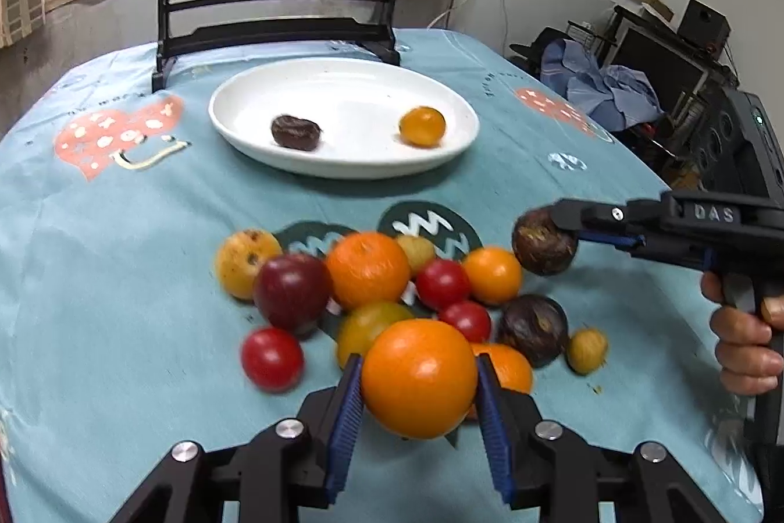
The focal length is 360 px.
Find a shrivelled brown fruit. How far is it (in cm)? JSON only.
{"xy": [545, 252], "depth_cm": 19.6}
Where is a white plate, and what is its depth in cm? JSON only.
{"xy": [357, 99], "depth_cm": 36.6}
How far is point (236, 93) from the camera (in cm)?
29.2
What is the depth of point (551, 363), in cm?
20.2
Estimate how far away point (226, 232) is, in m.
0.206
